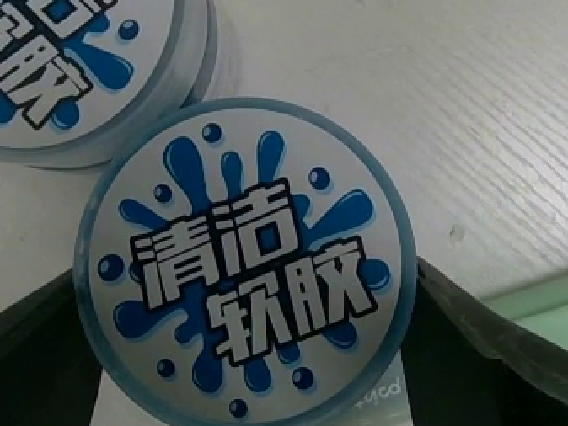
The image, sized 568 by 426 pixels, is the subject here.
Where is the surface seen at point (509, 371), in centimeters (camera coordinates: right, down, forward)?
(2.8, 2.0, 8.4)

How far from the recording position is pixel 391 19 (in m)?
0.189

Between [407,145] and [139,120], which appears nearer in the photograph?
[139,120]

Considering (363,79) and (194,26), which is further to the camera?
(363,79)

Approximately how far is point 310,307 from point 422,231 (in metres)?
0.075

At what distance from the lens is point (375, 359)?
0.402ft

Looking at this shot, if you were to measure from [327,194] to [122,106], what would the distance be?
0.042 metres

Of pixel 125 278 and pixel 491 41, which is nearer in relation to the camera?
pixel 125 278

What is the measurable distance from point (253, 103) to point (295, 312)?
0.040 meters

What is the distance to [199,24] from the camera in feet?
0.437

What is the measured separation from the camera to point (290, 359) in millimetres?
123

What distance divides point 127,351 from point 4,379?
3.5 centimetres

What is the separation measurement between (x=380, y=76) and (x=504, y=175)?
0.045 meters

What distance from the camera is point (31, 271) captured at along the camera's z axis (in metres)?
0.196

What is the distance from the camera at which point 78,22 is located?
12.5cm

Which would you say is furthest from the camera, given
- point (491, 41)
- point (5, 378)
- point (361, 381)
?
point (491, 41)

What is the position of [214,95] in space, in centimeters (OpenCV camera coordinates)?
(-2.0, -3.4, 19.2)

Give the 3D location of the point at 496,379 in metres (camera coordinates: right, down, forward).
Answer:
(0.026, 0.020, 0.083)

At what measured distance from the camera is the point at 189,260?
4.92 inches

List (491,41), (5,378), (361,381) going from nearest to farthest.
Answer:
1. (5,378)
2. (361,381)
3. (491,41)

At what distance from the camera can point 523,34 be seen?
187 millimetres

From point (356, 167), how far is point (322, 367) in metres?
0.037

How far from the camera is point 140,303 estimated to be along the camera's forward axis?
125mm
